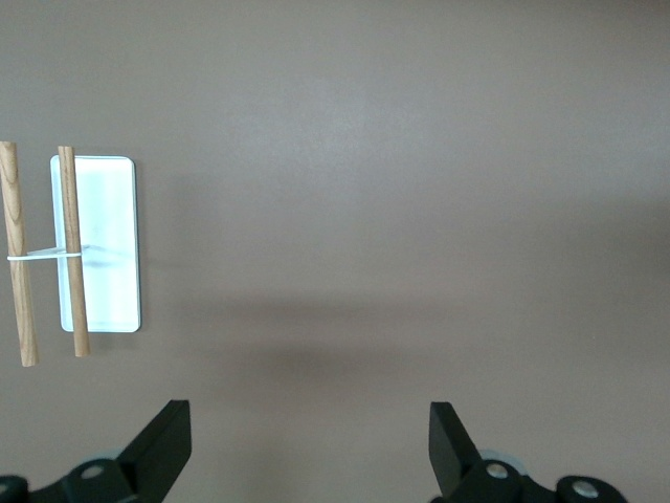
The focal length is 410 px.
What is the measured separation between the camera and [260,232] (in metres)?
0.551

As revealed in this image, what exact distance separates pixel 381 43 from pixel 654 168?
1.337 ft

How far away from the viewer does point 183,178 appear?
540 millimetres

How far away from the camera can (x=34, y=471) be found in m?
0.593

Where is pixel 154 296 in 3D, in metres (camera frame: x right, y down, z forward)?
(-0.255, 0.055, 0.561)

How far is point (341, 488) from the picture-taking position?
23.85 inches

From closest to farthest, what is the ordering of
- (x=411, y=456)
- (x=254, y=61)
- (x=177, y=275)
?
(x=254, y=61) → (x=177, y=275) → (x=411, y=456)

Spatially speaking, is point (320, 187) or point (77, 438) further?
point (77, 438)

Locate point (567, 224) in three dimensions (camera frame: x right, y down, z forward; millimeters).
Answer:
(318, -43, 558)

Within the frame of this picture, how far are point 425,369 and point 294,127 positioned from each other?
38.2cm

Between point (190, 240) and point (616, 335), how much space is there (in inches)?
24.37

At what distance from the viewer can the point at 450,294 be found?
56.8 cm

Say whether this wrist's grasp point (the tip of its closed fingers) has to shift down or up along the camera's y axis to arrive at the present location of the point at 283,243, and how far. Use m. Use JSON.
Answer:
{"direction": "up", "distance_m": 0.079}

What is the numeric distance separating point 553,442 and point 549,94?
0.499m

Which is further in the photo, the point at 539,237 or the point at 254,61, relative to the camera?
the point at 539,237

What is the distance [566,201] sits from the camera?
0.553 meters

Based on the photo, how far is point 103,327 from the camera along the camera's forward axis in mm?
562

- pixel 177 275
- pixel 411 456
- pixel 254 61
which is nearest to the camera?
pixel 254 61

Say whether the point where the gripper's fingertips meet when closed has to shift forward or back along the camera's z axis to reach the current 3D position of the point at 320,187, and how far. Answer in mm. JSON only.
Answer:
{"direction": "forward", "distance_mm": 380}

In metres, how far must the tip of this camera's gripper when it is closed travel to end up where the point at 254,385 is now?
0.448

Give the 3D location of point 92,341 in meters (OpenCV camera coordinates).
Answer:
(-0.347, 0.120, 0.568)

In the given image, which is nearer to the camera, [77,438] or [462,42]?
[462,42]

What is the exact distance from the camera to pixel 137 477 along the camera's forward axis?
0.113 m

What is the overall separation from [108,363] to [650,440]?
31.71 inches

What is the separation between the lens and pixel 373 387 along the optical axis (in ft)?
1.917

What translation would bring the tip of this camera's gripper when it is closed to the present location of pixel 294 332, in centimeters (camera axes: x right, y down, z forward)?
(-5.1, 4.5, 40.7)

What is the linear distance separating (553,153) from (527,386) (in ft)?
1.088
